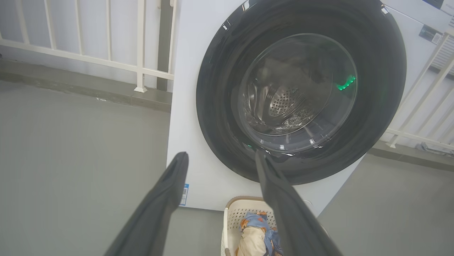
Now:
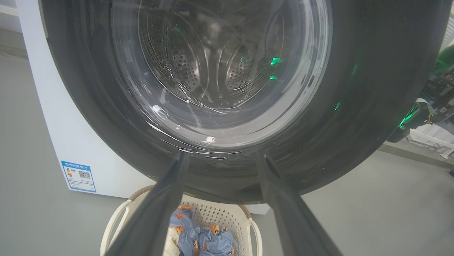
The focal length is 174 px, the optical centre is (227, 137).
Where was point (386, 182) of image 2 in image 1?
[409, 190]
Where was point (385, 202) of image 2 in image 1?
[412, 207]
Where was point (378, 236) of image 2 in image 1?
[410, 237]
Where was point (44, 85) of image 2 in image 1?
[176, 127]
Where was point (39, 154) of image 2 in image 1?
[128, 177]
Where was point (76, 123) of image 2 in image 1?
[190, 152]
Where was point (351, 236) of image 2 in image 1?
[388, 238]
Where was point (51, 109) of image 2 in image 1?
[175, 143]
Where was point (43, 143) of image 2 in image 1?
[128, 168]
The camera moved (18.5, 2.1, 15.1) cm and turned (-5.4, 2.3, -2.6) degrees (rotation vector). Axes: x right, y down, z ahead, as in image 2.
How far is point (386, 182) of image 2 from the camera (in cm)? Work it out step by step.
Same point in image 1: (409, 190)
Lens distortion: too large to triangulate
Depth ≈ 108.2 cm
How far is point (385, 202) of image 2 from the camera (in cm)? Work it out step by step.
Same point in image 1: (412, 207)
Lens distortion: too large to triangulate
Depth ≈ 92.2 cm
